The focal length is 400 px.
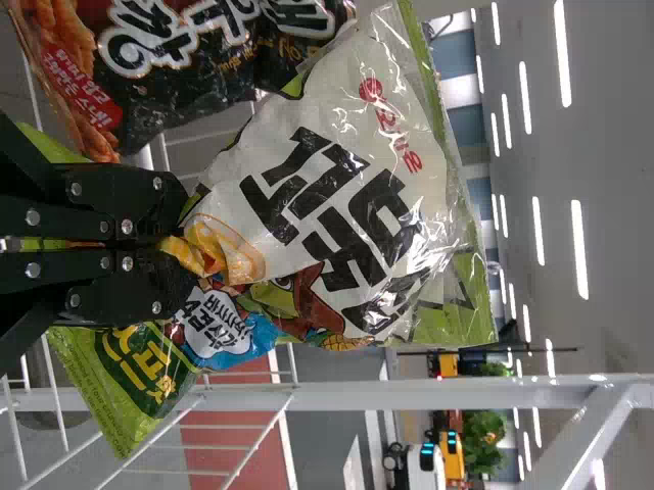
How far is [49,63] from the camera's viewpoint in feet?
0.71

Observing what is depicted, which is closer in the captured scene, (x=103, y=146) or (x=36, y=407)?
(x=103, y=146)

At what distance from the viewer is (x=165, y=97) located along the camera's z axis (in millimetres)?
231

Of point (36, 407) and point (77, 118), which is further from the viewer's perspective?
point (36, 407)

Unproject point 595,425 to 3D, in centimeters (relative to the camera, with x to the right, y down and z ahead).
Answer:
(13.3, 9.2, 20.1)

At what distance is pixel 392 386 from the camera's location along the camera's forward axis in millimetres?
280

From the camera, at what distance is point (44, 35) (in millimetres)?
208

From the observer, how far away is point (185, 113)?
0.814 feet

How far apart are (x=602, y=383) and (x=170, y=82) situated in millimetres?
311

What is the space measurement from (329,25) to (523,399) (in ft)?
0.82

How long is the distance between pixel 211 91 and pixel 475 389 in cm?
25.0

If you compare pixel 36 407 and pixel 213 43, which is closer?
pixel 213 43

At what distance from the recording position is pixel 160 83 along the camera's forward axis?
22.5 cm

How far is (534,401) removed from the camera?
250 millimetres

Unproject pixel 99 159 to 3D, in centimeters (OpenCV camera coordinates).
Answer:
(-14.3, -5.1, 24.6)

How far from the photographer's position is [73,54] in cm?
20.9

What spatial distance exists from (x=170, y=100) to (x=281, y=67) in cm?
6.8

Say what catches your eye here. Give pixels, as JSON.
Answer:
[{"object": "snack bag", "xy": [337, 204]}]
